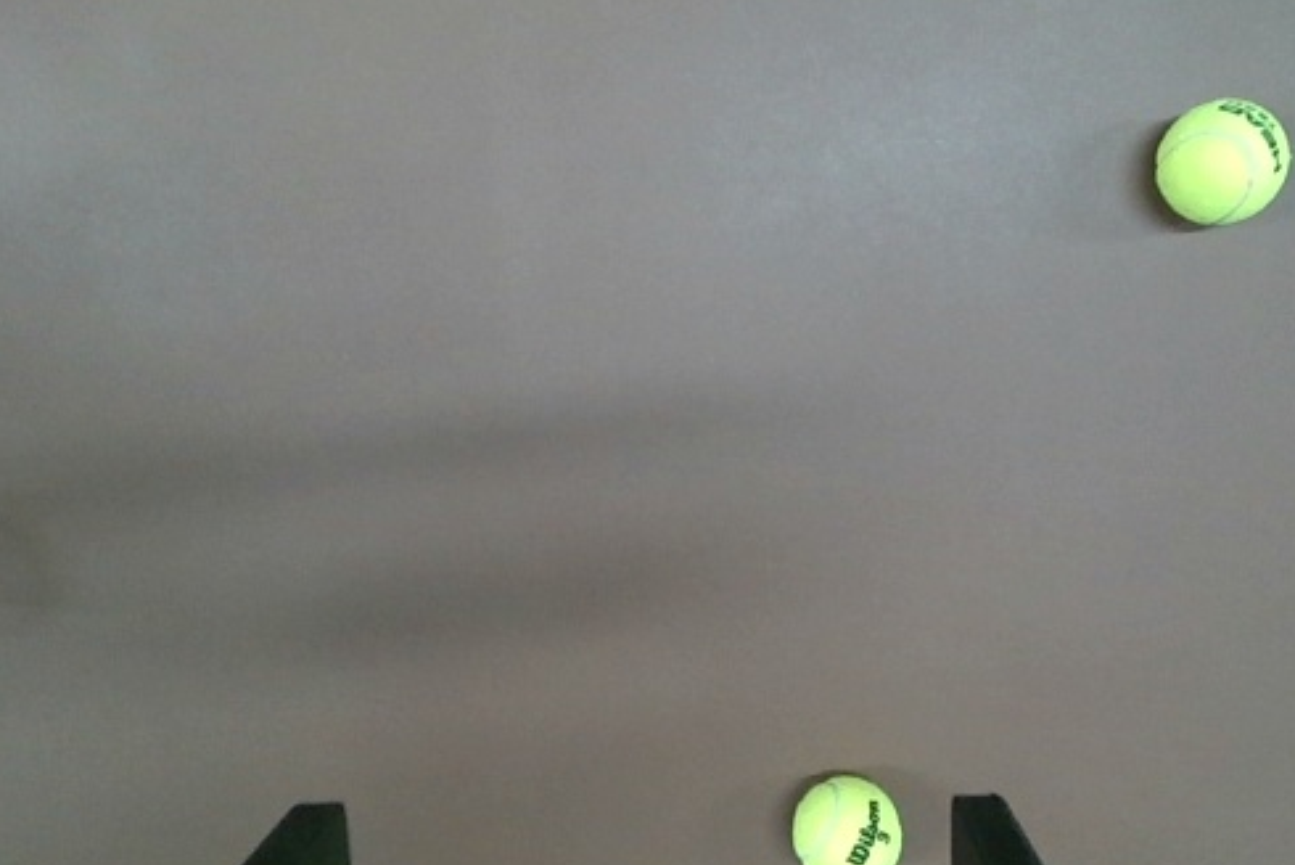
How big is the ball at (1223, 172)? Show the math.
Real span: about 6.5 cm
Edge pixels: (1223, 99), (1223, 223)
Span in the image = 223 - 99 = 124 px
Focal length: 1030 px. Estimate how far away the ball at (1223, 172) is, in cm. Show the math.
Distance from the camera = focal length * real span / span in the image = 1030 * 6.5 / 124 = 54.0 cm
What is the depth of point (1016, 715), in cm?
66.0
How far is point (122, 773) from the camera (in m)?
0.692
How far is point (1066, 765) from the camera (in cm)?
66.5
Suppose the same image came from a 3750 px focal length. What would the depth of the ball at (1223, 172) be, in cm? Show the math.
Distance from the camera = focal length * real span / span in the image = 3750 * 6.5 / 124 = 196.6 cm
